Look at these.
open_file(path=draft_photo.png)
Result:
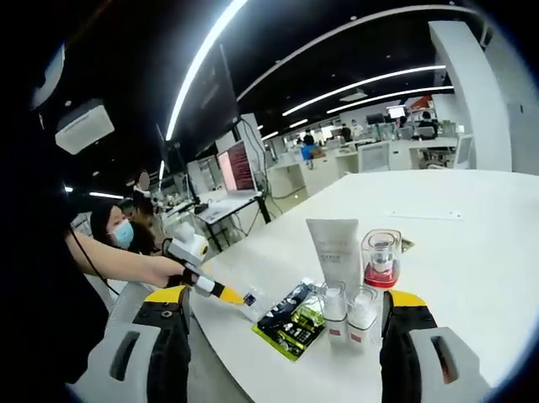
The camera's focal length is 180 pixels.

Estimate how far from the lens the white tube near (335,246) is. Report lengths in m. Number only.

0.18

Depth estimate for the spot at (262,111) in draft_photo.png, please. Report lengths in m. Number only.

4.84

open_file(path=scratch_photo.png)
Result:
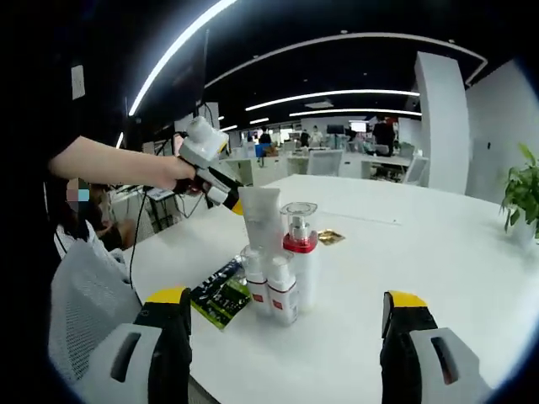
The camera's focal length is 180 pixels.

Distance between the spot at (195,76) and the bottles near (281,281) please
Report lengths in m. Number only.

0.73

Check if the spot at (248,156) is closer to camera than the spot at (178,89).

No.

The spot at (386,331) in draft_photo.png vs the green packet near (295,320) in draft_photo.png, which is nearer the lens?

spot at (386,331) in draft_photo.png

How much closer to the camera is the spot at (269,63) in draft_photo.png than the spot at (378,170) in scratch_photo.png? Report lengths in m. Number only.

0.65

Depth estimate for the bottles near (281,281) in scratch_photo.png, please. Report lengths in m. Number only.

0.19

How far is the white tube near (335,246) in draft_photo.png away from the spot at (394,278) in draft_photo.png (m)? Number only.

0.08

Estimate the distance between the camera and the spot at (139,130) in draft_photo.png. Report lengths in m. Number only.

2.70

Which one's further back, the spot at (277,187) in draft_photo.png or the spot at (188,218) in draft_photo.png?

spot at (277,187) in draft_photo.png

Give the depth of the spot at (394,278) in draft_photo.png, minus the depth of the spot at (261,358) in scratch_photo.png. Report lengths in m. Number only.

-0.03

